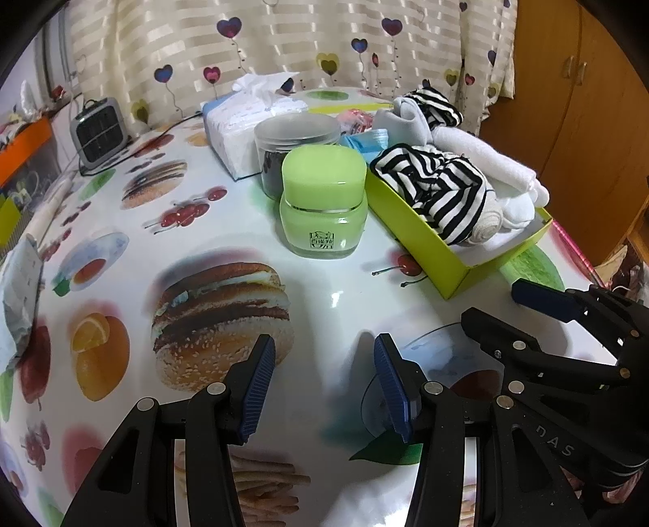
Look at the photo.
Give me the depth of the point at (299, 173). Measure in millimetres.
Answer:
123
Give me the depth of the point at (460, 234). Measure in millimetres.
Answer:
142
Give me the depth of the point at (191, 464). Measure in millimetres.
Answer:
42
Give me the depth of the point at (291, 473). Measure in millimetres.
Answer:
90
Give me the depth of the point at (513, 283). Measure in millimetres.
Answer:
143
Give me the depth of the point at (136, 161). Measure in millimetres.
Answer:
291
